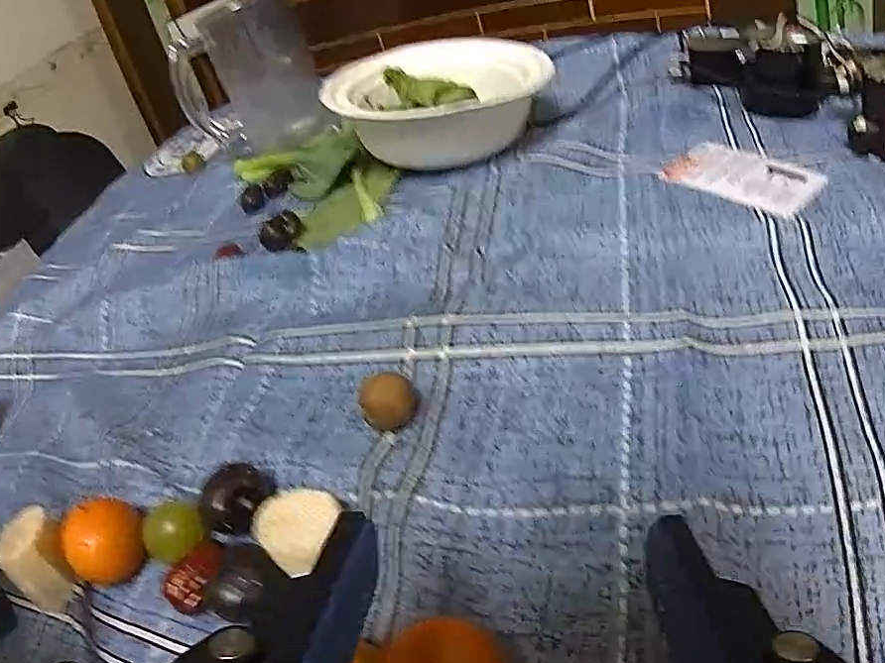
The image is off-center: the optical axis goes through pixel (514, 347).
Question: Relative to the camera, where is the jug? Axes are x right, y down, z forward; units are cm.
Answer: (-19.6, -23.5, 40.5)

